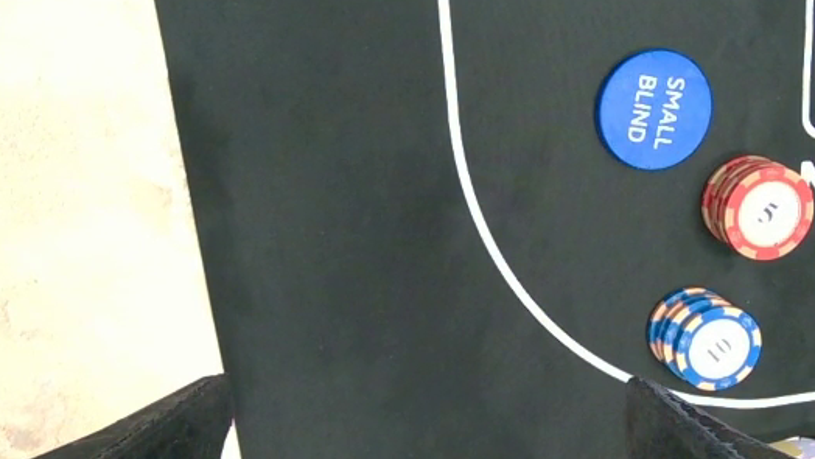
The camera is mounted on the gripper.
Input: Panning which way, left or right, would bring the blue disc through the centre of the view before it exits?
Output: Right.
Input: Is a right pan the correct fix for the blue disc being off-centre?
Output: Yes.
